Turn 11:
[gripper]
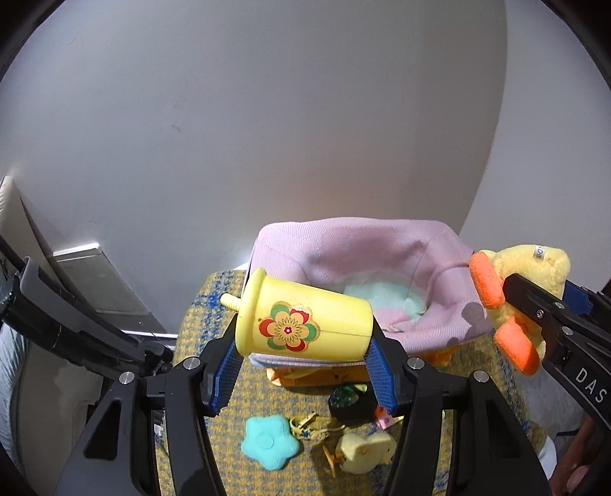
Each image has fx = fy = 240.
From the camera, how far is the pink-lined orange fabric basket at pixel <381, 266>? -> approx. 36.4 centimetres
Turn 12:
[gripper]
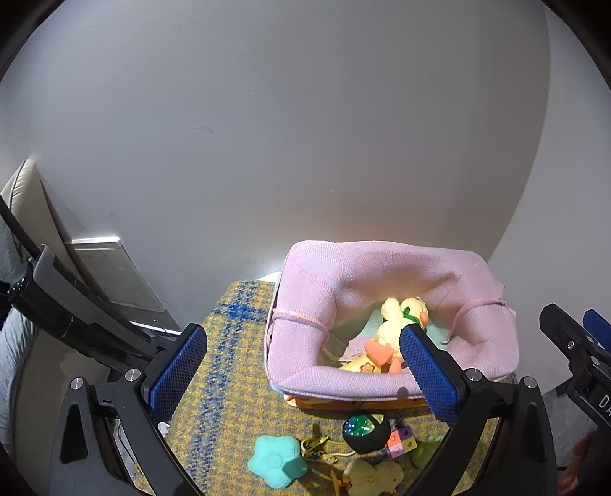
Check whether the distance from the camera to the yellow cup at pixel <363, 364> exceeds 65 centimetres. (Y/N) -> N
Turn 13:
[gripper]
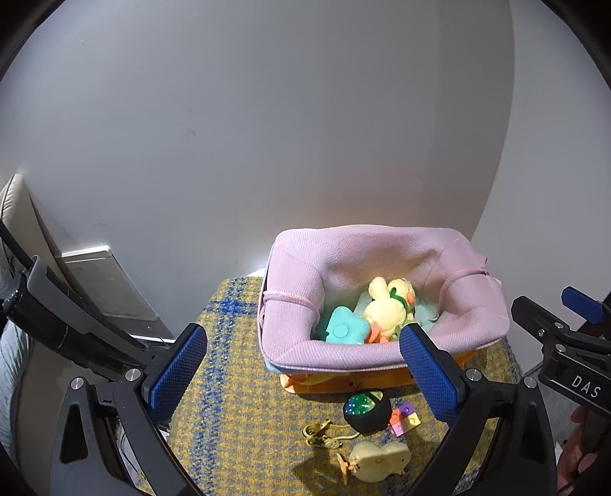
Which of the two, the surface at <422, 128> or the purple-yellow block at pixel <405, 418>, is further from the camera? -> the surface at <422, 128>
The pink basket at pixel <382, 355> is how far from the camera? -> approx. 19.6 centimetres
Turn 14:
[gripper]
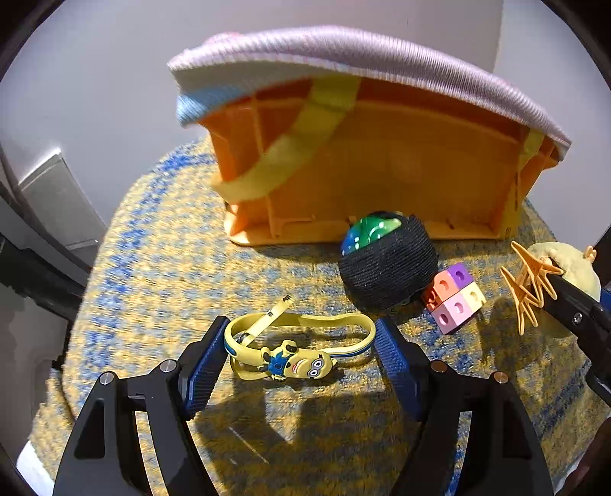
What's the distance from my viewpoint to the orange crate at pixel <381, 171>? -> approx. 13.9 centimetres
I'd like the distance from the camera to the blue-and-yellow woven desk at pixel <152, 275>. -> approx. 16.4 centimetres
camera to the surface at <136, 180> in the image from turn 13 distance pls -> approx. 35.3 centimetres
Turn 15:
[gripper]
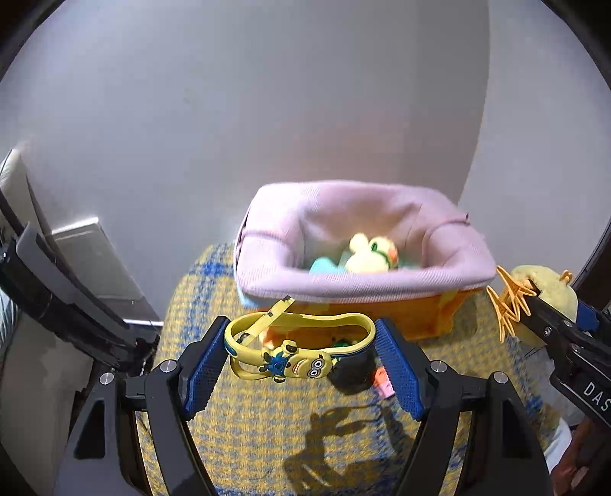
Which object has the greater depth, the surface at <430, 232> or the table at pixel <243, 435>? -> the surface at <430, 232>
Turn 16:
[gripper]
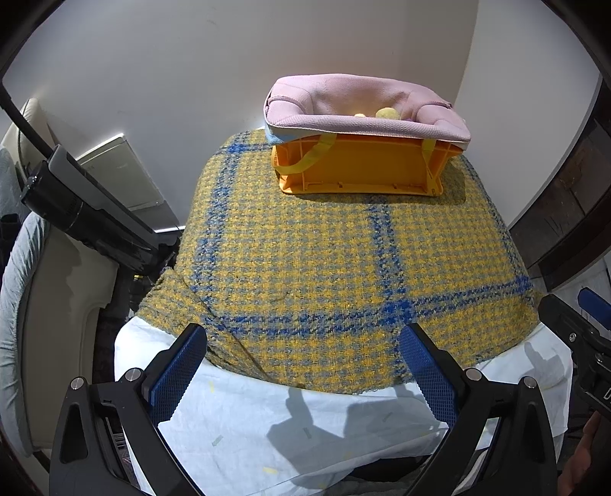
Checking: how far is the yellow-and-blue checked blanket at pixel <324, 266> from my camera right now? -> approx. 31.5 centimetres
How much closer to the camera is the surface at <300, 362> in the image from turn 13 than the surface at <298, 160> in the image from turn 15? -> 20.3 centimetres
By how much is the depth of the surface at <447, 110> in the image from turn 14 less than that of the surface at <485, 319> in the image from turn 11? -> 12.0 centimetres
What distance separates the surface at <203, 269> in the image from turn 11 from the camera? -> approx. 52.8 centimetres
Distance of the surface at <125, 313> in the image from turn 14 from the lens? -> approx. 14.3 centimetres
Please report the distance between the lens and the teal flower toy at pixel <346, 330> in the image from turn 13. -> approx. 29.9 centimetres
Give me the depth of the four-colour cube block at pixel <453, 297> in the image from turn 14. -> approx. 13.5 centimetres
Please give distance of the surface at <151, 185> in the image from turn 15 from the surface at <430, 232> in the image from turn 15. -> approx. 52.0 centimetres
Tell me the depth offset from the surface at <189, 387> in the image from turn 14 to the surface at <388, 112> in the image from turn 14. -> approx. 3.4 centimetres
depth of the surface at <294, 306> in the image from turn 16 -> approx. 29.0 centimetres
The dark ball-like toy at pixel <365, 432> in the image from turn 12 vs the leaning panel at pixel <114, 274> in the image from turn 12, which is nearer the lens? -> the dark ball-like toy
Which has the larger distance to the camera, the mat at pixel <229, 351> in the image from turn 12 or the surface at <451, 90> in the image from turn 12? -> the mat at pixel <229, 351> in the image from turn 12
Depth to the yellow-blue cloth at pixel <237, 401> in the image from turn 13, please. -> approx. 28.9 centimetres
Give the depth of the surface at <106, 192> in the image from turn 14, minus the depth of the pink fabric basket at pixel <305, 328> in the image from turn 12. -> 16.3 centimetres
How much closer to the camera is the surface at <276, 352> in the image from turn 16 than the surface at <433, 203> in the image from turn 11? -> 16.2 centimetres
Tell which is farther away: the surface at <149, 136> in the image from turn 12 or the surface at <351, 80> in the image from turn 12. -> the surface at <149, 136> in the image from turn 12
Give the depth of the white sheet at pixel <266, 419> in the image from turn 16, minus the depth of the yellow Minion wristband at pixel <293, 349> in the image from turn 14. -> 10.0 centimetres
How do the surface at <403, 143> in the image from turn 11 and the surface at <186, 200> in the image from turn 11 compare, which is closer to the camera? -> the surface at <403, 143> in the image from turn 11
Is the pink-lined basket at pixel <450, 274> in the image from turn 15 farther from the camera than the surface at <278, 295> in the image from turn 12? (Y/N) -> N
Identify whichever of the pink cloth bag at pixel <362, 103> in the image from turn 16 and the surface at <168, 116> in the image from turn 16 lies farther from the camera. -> the surface at <168, 116> in the image from turn 16
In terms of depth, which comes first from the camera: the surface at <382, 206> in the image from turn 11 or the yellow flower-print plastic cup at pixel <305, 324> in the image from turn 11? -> the yellow flower-print plastic cup at pixel <305, 324> in the image from turn 11
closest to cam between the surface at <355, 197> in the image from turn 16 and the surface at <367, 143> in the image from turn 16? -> the surface at <367, 143> in the image from turn 16
